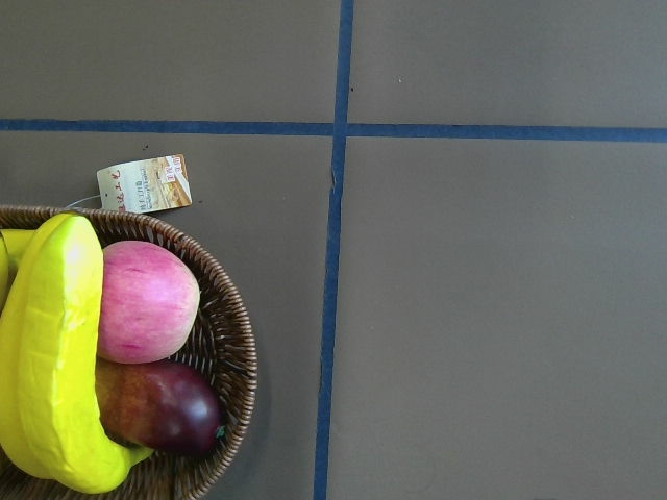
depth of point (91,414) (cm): 29
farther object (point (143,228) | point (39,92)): point (39,92)
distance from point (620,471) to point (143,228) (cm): 39
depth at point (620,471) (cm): 34
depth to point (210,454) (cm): 34
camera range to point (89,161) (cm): 40
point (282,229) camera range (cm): 38
